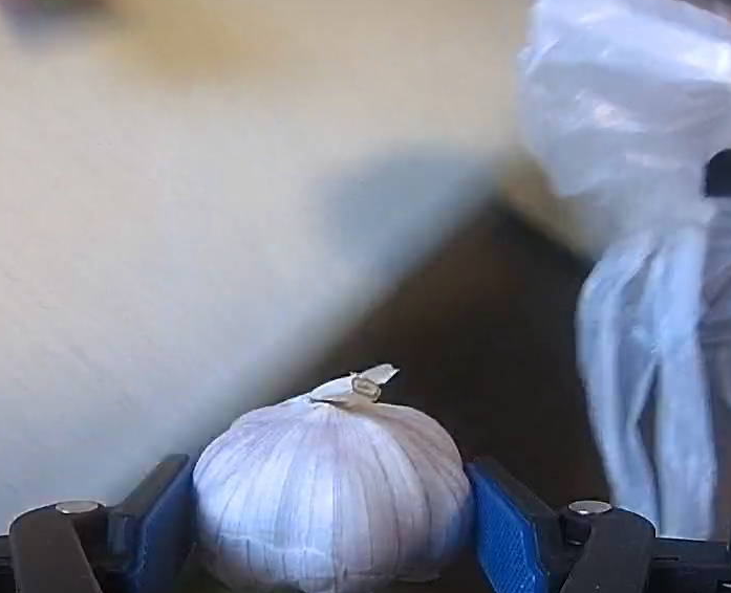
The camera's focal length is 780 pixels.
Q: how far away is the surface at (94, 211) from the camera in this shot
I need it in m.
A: approximately 0.255m
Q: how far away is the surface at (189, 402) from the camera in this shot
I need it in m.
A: approximately 0.222m
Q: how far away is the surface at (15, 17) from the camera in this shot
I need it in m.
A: approximately 0.308m
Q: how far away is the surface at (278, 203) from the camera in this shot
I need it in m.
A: approximately 0.285m
